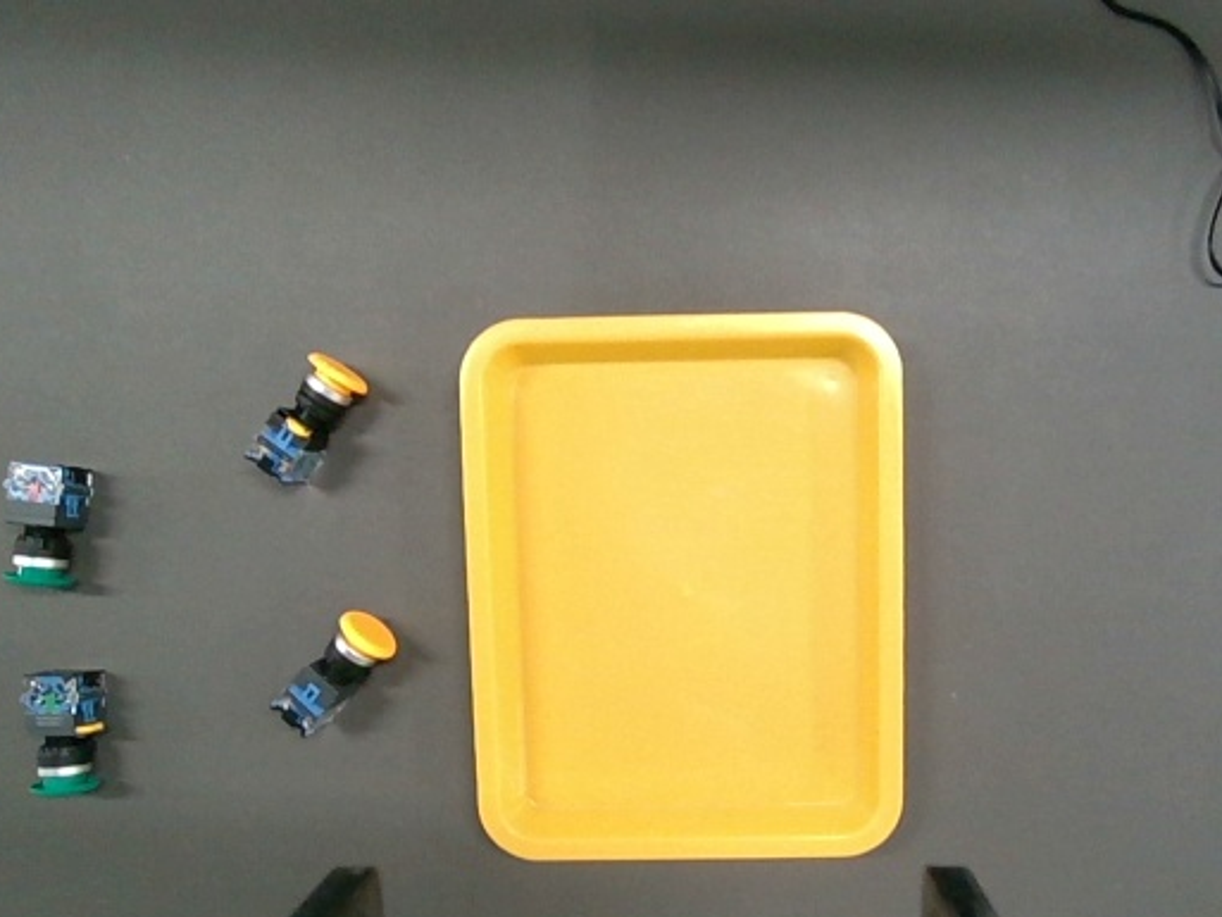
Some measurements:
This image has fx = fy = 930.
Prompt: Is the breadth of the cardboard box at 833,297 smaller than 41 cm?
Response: I'd need a view that shows the cardboard box, and this one doesn't.

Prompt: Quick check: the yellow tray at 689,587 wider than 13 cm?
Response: Yes.

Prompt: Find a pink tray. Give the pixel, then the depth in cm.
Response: There isn't a pink tray in this view.

